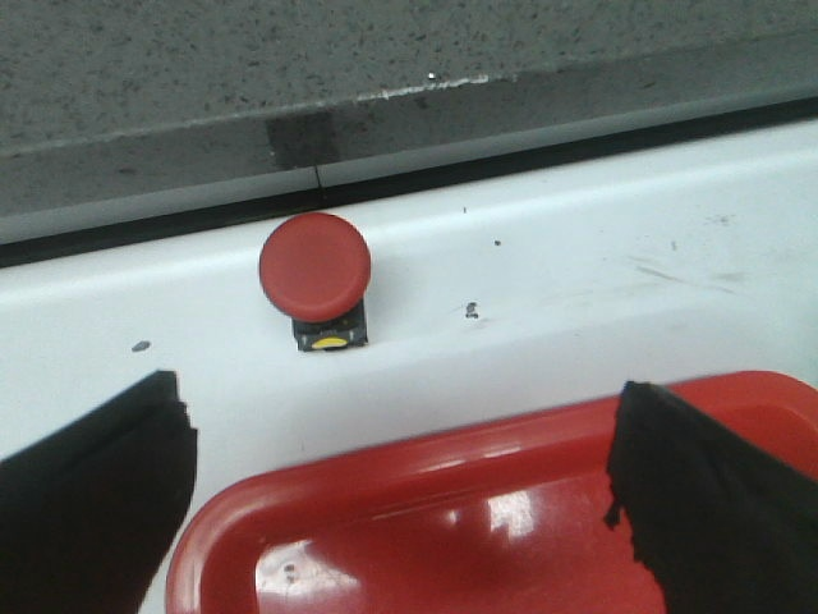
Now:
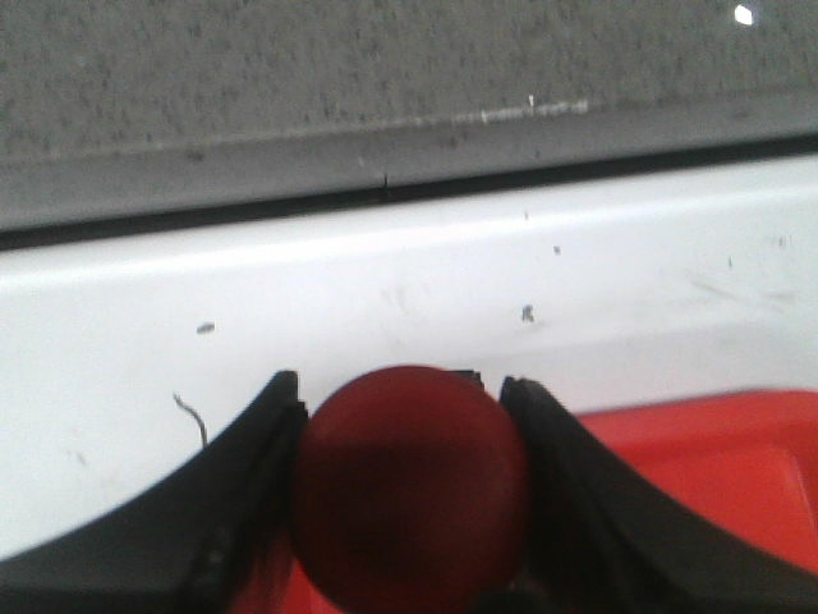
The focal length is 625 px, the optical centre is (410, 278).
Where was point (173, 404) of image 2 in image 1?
hidden
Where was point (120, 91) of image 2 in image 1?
[22, 93]
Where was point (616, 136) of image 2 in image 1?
[531, 115]
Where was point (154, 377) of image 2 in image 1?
[86, 396]
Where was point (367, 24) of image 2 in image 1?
[267, 17]
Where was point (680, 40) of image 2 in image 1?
[578, 11]
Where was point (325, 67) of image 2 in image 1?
[225, 58]
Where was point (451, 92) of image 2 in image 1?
[351, 74]
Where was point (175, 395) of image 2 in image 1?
hidden
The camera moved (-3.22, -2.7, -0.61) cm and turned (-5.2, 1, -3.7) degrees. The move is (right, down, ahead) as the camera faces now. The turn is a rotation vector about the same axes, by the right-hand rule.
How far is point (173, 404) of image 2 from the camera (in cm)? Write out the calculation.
Match in image 1: hidden, so can't triangulate
Estimated depth ≈ 27.3 cm
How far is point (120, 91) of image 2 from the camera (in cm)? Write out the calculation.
Match in image 1: (22, 93)
Lens distortion: small
Corrected for the turn = (22, 93) rotated by (5.2, -1, 3.7) degrees = (8, 0)
Shift in x = 8 - 120 = -112 px
Pixels from centre = 8 - 410 = -402 px
Depth = (focal length × move right - pixels from centre × move ahead) / shift = (625 × (-3.22) - (-402) × (-0.61)) / (-112) = (-2012.5 - 245.22) / (-112) = -2257.72 / (-112) = 20.2 cm
